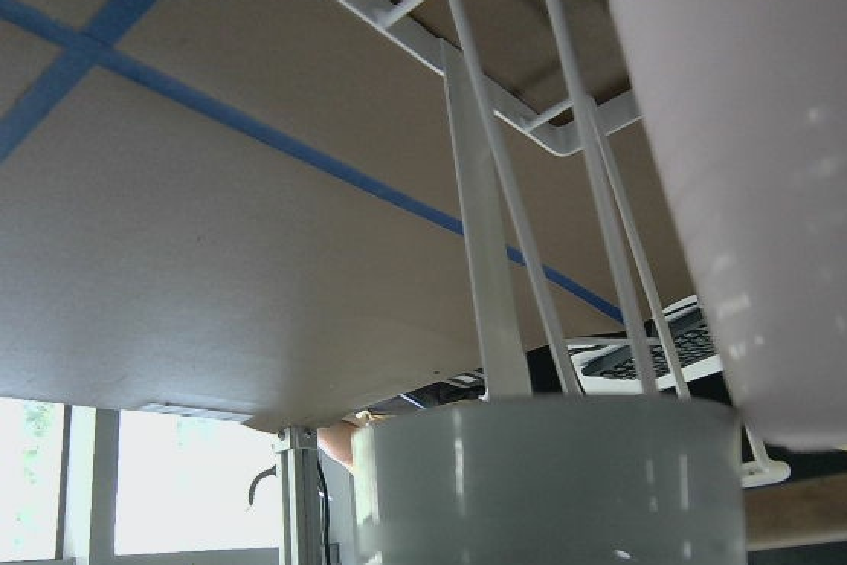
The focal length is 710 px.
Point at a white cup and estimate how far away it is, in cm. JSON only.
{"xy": [554, 553], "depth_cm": 9.3}
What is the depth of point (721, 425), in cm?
10.7
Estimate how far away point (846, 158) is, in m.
0.091
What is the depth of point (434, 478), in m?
0.098
